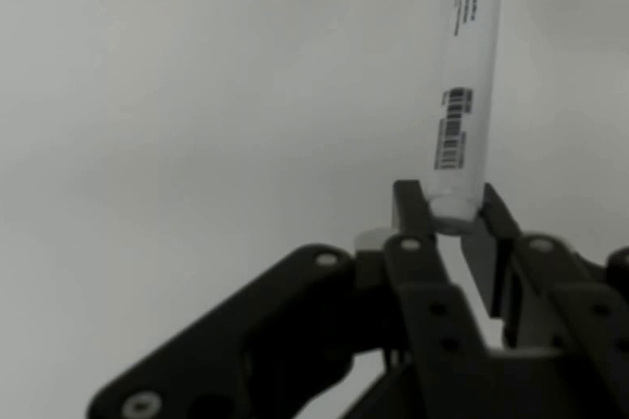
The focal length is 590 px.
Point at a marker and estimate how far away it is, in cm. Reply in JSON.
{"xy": [453, 185], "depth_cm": 15.8}
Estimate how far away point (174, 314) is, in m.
0.339
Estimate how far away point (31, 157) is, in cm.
32.0
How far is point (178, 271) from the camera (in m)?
0.330
